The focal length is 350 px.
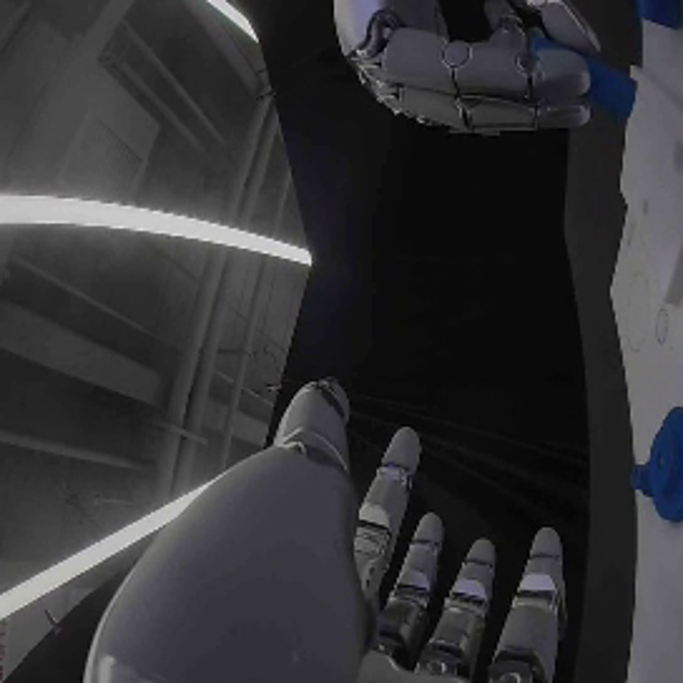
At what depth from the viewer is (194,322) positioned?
2141mm

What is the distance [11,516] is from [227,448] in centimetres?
157.0

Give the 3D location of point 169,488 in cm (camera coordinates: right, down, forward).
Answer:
(-113.3, 74.4, 195.6)

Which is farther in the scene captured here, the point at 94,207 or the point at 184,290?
the point at 184,290

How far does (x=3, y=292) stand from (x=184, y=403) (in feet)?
4.144

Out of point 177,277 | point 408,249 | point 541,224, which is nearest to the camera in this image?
point 541,224

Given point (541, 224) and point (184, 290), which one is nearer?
point (541, 224)

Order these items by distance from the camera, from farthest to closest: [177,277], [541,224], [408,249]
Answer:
[177,277]
[408,249]
[541,224]

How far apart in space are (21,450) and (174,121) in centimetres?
210.3

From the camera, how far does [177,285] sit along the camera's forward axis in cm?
226.4

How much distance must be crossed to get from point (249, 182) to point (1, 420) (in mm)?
2162

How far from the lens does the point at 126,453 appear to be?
1.981 metres

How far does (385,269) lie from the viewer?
1659 millimetres

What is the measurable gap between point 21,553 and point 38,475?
474 millimetres

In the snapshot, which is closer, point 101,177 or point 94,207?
point 94,207

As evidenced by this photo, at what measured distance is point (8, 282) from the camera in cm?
133.2

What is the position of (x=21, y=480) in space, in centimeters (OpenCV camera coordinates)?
(-202.3, 59.4, 145.7)

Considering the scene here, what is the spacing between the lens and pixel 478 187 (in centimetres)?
122.4

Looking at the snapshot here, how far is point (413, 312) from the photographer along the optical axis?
4.644ft

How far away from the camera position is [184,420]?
6.796 feet

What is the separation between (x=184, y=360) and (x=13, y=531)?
152.0 cm

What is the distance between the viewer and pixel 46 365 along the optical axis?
1474 millimetres

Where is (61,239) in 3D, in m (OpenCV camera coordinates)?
(-1.603, -0.584, 1.589)
